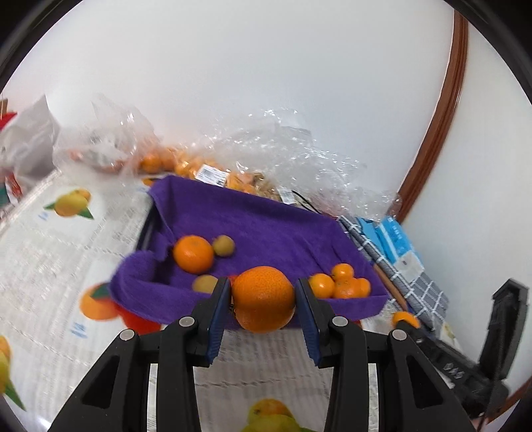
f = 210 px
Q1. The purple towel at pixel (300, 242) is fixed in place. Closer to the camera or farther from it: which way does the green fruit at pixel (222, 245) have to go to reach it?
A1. farther

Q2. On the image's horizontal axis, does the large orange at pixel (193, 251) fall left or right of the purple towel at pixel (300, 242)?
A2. left

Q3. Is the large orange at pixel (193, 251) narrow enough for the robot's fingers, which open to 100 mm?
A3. yes

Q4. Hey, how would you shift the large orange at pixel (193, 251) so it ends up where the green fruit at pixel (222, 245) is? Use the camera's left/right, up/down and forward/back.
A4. right 22 mm, then up 3 mm, then forward 40 mm

